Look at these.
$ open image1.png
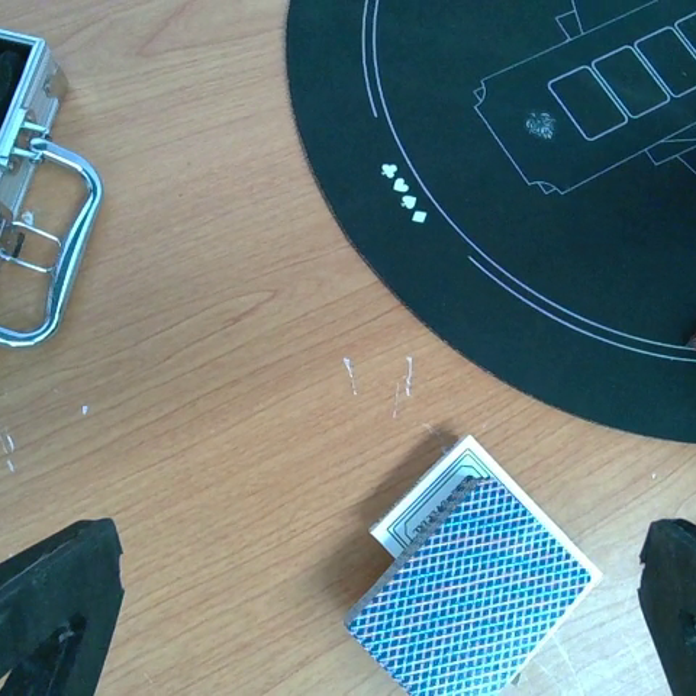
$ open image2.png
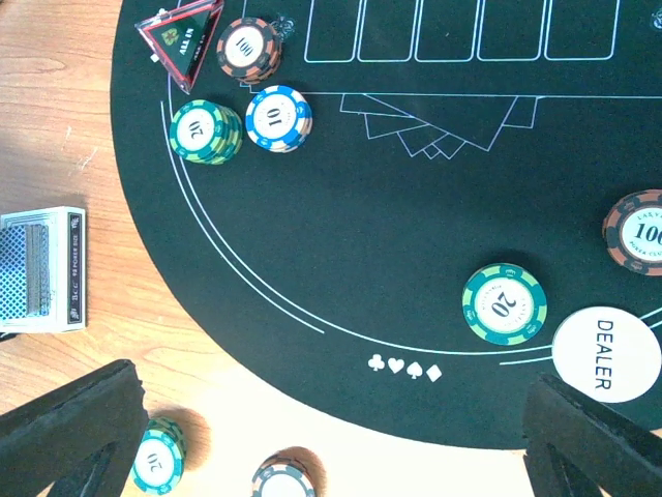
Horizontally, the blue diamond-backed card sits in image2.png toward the left.
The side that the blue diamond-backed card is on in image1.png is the right.
